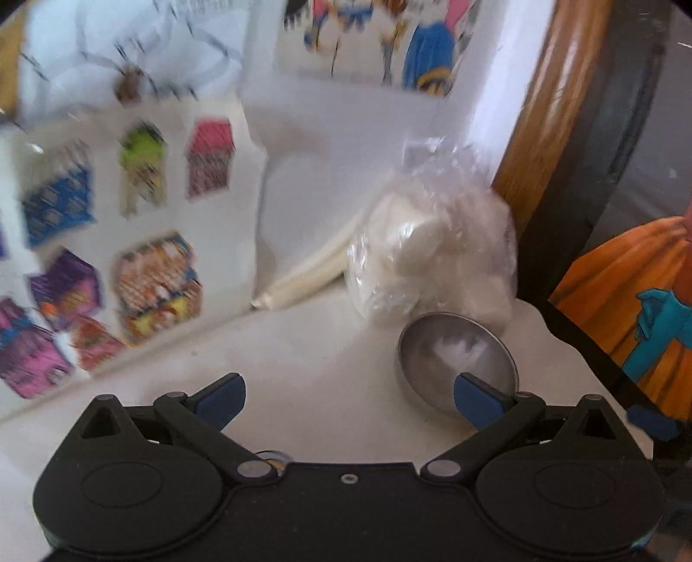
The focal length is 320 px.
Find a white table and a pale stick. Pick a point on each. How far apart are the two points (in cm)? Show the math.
White table: at (303, 368), depth: about 30.1 cm
Pale stick: at (303, 277), depth: about 34.2 cm
Difference in the image plane: about 8.9 cm
Depth difference = 34.2 - 30.1 = 4.1 cm
Distance = sqrt(difference in the image plane^2 + depth difference^2) = sqrt(8.9^2 + 4.1^2) = 9.8 cm
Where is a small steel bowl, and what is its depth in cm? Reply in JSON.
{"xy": [456, 361], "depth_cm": 31.0}
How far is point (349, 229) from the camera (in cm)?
35.5
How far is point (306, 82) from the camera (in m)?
0.212
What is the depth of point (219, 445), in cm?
6.5
